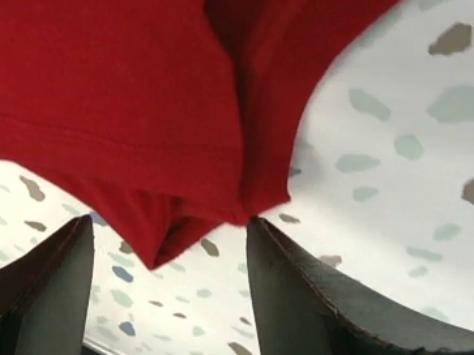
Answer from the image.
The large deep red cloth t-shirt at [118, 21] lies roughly 6.8 centimeters from the fingertips.
